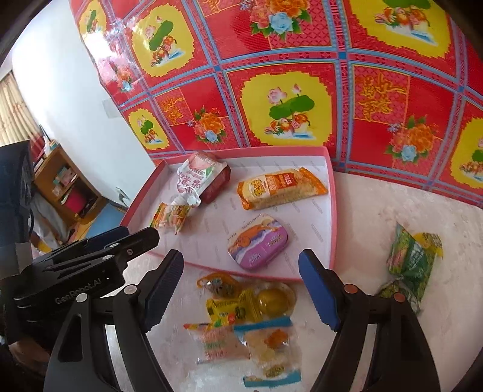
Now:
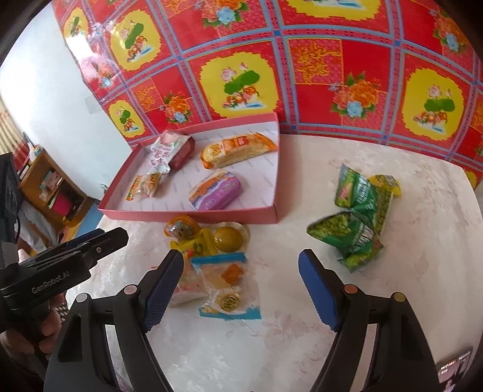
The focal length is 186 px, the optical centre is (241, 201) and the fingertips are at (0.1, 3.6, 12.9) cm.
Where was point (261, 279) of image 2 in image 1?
[305, 344]
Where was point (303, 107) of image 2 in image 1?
[357, 145]
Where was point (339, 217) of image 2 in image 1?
[391, 289]
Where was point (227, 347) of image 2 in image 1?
out of view
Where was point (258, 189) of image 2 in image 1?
[306, 243]
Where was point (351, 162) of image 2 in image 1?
[399, 214]
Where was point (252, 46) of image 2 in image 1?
[310, 66]
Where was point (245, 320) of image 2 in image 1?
[287, 385]
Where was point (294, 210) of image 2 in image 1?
[344, 270]
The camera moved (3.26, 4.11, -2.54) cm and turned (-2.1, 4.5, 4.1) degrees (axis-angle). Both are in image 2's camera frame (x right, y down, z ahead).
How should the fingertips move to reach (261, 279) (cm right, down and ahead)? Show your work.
Same point in image 1: (305, 344)
Lens distortion: too large to triangulate
Estimated depth ≈ 13.9 cm
Right of the camera ≈ 1.6 cm
Down from the camera ≈ 6.2 cm
Offset = (right, down, depth) - fingertips = (1.6, 6.2, 13.9) - (0.1, 3.6, 12.9) = (1.5, 2.6, 1.0) cm
Between the fingers? no
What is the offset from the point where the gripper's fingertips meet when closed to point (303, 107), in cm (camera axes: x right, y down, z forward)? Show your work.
Same point in image 1: (357, 145)
Lens distortion: too large to triangulate
Estimated depth ≈ 20.5 cm
Right of the camera ≈ 7.8 cm
Down from the camera ≈ -11.9 cm
Offset = (right, down, depth) - fingertips = (7.8, -11.9, 20.5) - (0.1, 3.6, 12.9) = (7.7, -15.5, 7.6) cm
Between the fingers? no
